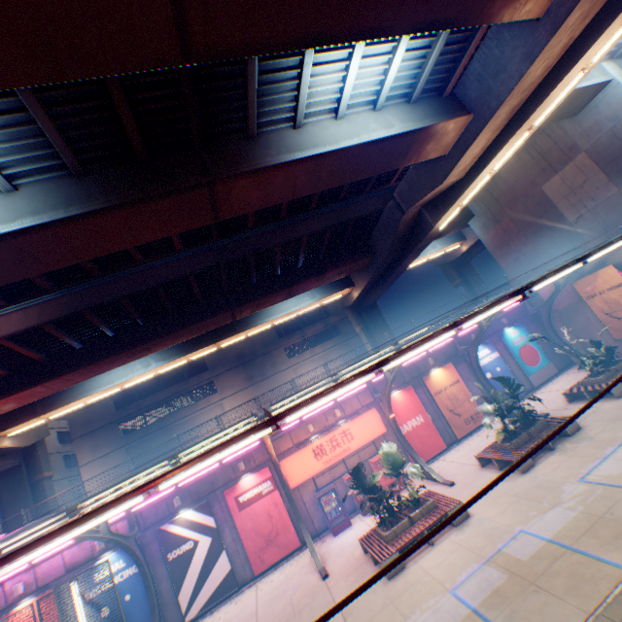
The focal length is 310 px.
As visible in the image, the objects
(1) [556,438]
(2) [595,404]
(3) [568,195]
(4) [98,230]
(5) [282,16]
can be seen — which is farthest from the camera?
(3) [568,195]

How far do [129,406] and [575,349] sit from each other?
4353 cm

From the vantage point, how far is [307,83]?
9.70 m

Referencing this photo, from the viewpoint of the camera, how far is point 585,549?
8.12 m

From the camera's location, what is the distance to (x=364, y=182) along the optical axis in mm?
17359

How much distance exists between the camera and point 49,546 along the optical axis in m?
4.76

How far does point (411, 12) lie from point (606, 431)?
54.5ft

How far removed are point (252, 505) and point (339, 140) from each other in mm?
18128

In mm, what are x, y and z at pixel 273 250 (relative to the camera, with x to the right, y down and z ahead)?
(-2301, -3735, 19125)

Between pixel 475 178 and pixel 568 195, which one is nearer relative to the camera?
pixel 475 178

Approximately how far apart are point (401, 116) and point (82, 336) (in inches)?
771

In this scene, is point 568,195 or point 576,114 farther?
point 568,195

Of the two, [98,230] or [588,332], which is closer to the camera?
[98,230]

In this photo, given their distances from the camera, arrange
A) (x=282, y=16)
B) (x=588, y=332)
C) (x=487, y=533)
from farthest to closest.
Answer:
(x=588, y=332) → (x=487, y=533) → (x=282, y=16)

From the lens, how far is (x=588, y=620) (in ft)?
21.4

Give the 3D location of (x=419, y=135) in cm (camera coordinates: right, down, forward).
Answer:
(443, -717, 1270)

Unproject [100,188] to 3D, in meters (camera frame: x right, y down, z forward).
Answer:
(-6.08, -3.55, 8.98)

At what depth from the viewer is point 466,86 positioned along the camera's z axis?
12844 millimetres

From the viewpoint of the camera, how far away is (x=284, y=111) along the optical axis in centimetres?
1066

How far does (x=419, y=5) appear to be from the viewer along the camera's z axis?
784cm

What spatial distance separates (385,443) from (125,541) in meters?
12.1

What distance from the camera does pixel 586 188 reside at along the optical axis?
18953 mm

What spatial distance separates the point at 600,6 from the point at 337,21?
9.12 m
